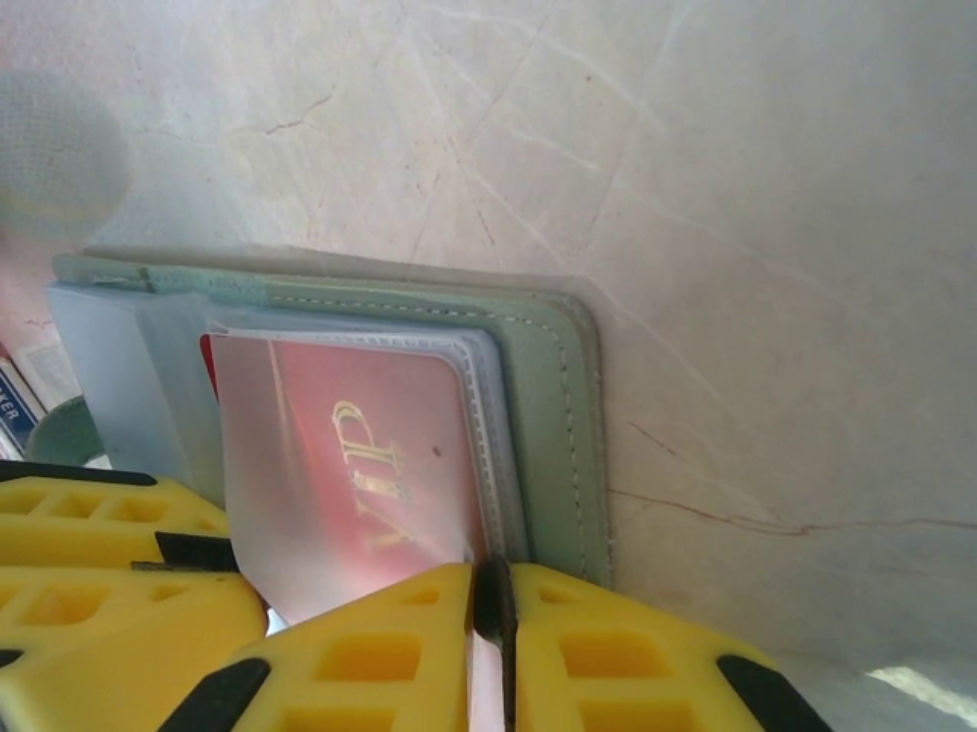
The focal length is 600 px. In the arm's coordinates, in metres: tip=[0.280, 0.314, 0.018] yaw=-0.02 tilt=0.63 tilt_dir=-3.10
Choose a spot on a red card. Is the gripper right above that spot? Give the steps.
Red card: pixel (353, 459)
Spot straight below the gripper: (490, 593)
Error right in the picture ≈ -0.023 m
Error up in the picture ≈ 0.018 m
Picture right, in the arm's axes = (cos(yaw), sin(yaw)) = (cos(-0.02), sin(-0.02)) = (1.000, -0.020)
Picture up, in the arm's axes = (-sin(yaw), cos(yaw)) = (0.020, 1.000)
Move = error right × picture right + error up × picture up = -0.023 × (1.000, -0.020) + 0.018 × (0.020, 1.000) = (-0.023, 0.018) m
Goal = tip + move = (0.280, 0.314) + (-0.023, 0.018) = (0.257, 0.332) m
Distance to move = √((-0.023)² + 0.018²) = 0.029 m
Lined up (within 0.02 m)? 0.029 ≥ 0.02, so no
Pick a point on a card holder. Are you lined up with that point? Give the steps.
Card holder: pixel (553, 383)
Spot straight below the gripper: (490, 593)
Error right in the picture ≈ 0.007 m
Error up in the picture ≈ 0.038 m
Picture right, in the arm's axes = (cos(yaw), sin(yaw)) = (cos(-0.02), sin(-0.02)) = (1.000, -0.020)
Picture up, in the arm's axes = (-sin(yaw), cos(yaw)) = (0.020, 1.000)
Move = error right × picture right + error up × picture up = 0.007 × (1.000, -0.020) + 0.038 × (0.020, 1.000) = (0.008, 0.038) m
Goal = tip + move = (0.280, 0.314) + (0.008, 0.038) = (0.288, 0.352) m
Distance to move = √(0.008² + 0.038²) = 0.039 m
Lined up (within 0.02 m)? 0.039 ≥ 0.02, so no
